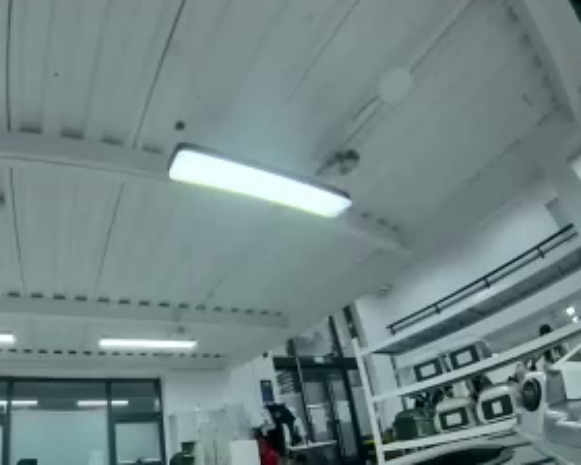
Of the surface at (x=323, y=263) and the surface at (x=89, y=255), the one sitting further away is the surface at (x=323, y=263).
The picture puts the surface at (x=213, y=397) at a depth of 5.08 m.
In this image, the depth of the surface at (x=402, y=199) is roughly 3.02 m.
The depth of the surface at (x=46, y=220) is 1.92 m.
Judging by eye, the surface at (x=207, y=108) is 1.82 m from the camera.
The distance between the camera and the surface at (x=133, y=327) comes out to 3.69 m.
